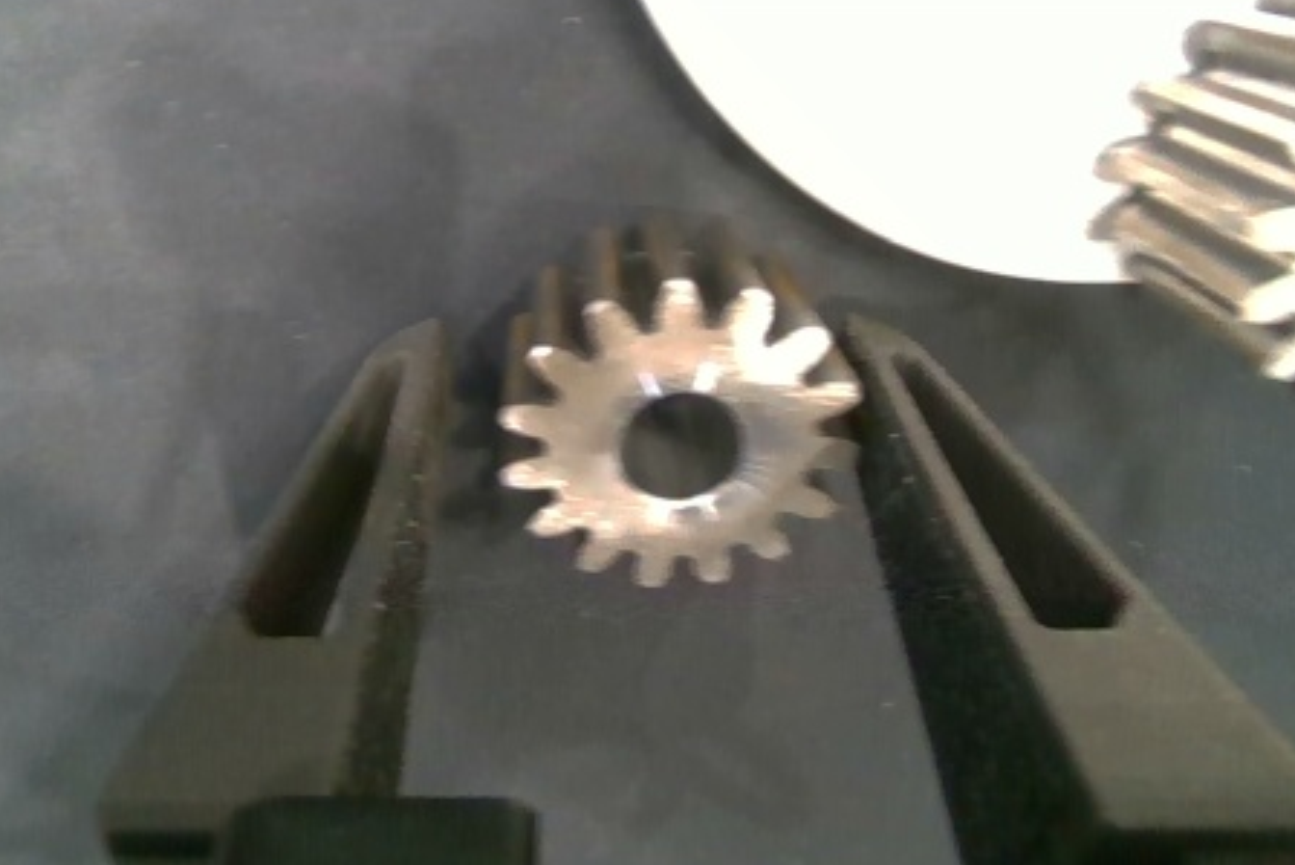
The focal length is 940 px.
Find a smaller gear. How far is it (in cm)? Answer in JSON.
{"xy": [732, 374], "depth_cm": 10.4}
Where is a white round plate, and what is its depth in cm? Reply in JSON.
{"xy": [920, 18], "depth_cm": 10.6}
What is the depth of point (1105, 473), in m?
0.141
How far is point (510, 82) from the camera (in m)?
0.114
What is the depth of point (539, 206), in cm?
12.1
